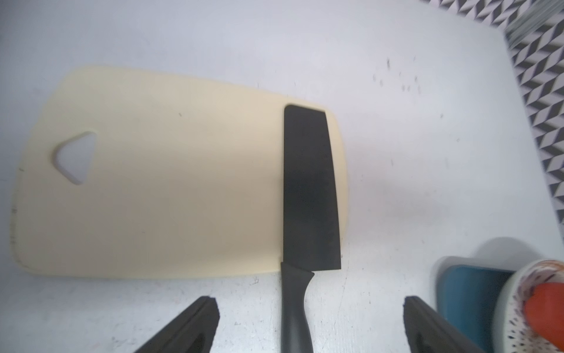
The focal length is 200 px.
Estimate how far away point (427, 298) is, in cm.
24.7
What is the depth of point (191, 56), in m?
0.243
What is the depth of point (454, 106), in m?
0.359
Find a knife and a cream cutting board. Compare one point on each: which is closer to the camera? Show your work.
Knife: pixel (312, 240), depth: about 22.4 cm
Cream cutting board: pixel (173, 210), depth: about 19.6 cm
Depths: 19.6 < 22.4
Closer to the camera: cream cutting board
